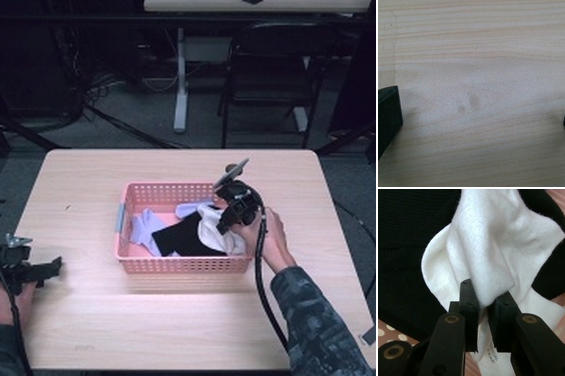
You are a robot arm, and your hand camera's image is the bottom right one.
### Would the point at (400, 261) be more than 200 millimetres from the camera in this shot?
nope

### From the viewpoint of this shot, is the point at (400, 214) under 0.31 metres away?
yep

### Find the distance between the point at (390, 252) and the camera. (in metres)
0.150 metres

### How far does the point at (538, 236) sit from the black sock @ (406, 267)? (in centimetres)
10.5 centimetres

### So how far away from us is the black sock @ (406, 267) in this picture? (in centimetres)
14.3 centimetres

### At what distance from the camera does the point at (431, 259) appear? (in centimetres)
12.2 centimetres

